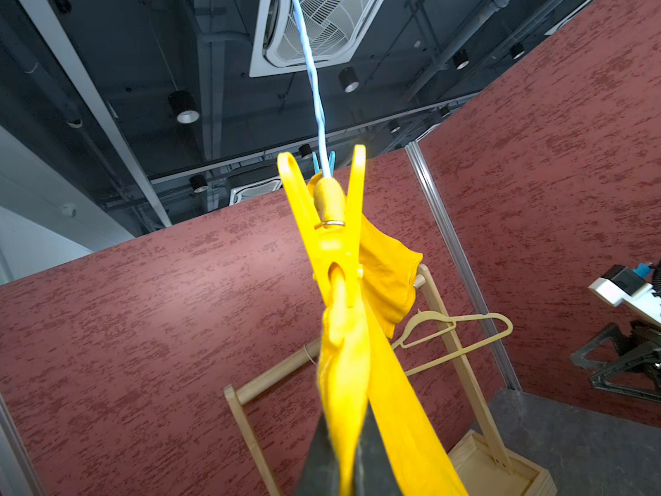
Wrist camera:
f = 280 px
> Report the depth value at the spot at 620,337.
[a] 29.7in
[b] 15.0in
b
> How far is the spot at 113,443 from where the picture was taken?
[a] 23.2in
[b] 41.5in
a
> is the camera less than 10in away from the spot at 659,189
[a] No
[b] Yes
a
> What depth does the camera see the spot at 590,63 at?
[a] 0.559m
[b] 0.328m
a
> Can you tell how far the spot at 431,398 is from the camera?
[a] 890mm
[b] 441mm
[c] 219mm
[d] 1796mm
a
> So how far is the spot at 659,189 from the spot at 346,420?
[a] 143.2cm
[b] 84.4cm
b
